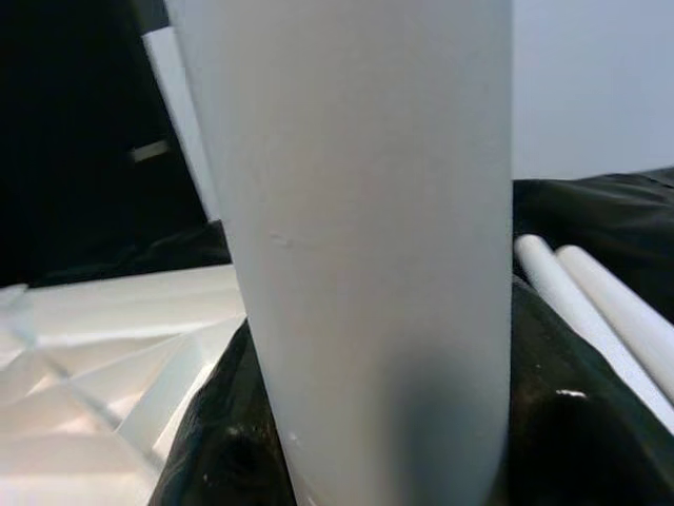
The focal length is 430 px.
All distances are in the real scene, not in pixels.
From point x=495, y=466 to point x=452, y=370 it is 17 millimetres.
From the look of it, point x=495, y=466 is 58 millimetres from the camera.
The estimated depth of point x=315, y=429 from the camera is 56 millimetres.
A straight line from point x=315, y=429 to point x=514, y=354 would be 30 millimetres long.
